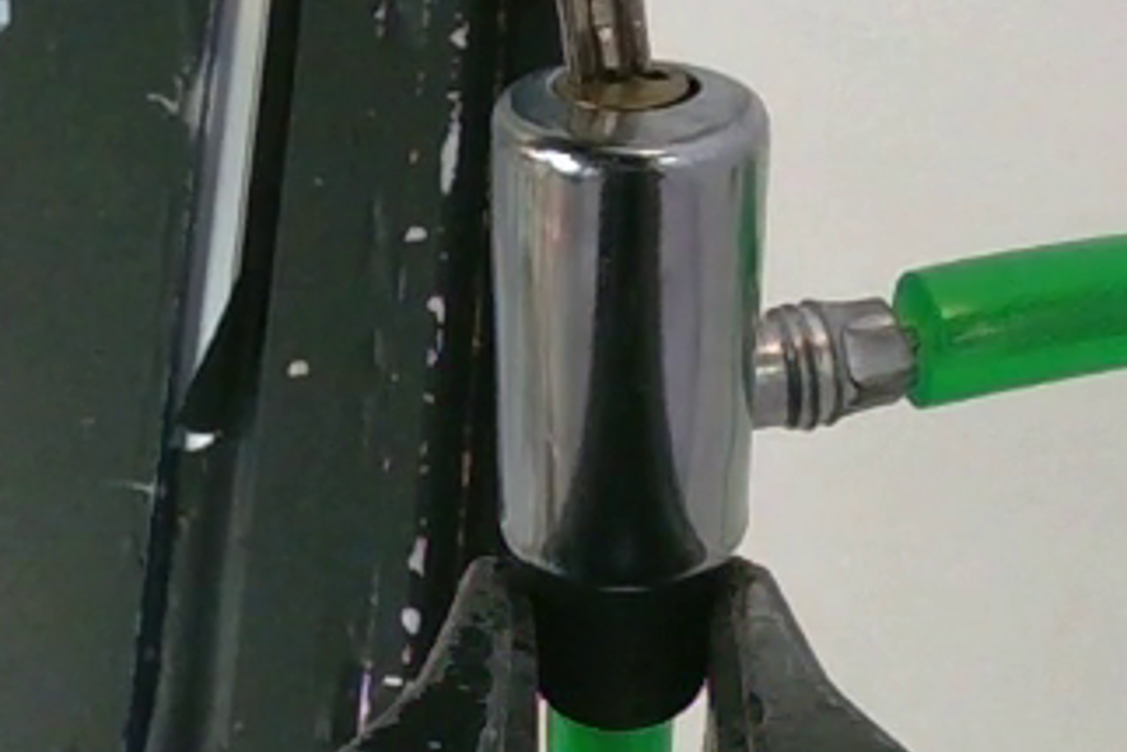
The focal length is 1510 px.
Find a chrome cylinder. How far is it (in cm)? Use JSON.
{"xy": [621, 183], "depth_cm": 10.6}
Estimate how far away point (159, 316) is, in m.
0.333
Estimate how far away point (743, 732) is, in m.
0.100
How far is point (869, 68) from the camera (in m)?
0.320
